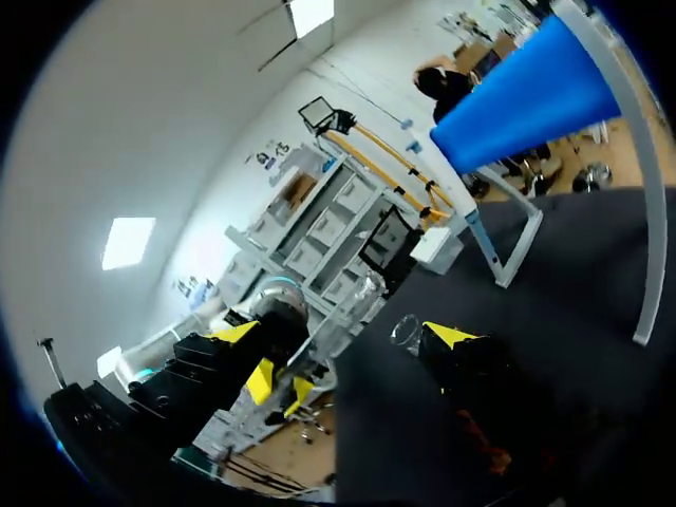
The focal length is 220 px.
What's the camera depth reading for point (470, 205) in metres?

around 0.25 m

is point (326, 129) nearer to camera compared to point (341, 206)
(Y/N)

Y

For point (323, 194) and point (358, 216), whose distance to the camera is larger?

point (323, 194)

Is distance camera to point (205, 244) smaller than 0.94 m? (Y/N)

N

Depth to point (400, 169), please. Answer in metres.

around 2.25 m

